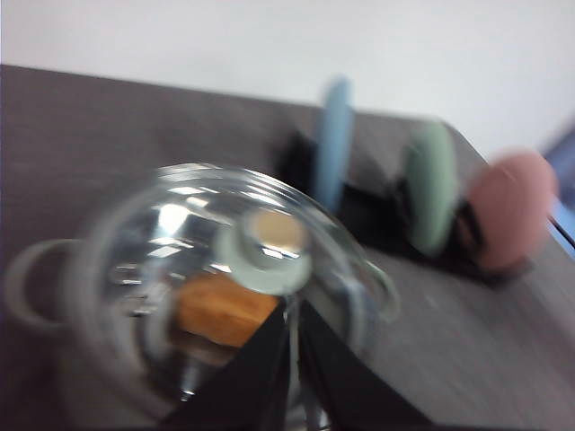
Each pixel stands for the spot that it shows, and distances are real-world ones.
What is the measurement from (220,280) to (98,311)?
10.9 centimetres

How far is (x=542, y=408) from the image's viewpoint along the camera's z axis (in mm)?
552

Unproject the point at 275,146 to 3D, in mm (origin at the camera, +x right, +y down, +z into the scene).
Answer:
(-41, -118, 708)

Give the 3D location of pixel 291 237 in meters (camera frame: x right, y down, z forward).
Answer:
(-0.005, 0.016, 0.288)

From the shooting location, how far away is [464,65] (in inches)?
37.60

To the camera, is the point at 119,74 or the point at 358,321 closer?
the point at 358,321

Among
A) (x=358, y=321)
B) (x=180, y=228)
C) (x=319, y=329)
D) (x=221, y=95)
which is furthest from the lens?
(x=221, y=95)

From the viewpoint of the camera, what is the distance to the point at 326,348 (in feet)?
0.314

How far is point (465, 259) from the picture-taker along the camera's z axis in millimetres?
654

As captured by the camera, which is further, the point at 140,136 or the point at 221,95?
the point at 221,95

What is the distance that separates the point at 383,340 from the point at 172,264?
279 millimetres

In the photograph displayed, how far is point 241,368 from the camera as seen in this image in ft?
0.289

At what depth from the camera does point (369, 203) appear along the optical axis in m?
0.689

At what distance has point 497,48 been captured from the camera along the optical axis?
950 millimetres

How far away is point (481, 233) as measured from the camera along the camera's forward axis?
0.630m

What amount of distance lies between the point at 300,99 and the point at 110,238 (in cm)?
62.6

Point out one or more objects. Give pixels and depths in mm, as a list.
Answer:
- pink plate (510, 207): 577 mm

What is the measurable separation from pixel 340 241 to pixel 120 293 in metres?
0.203
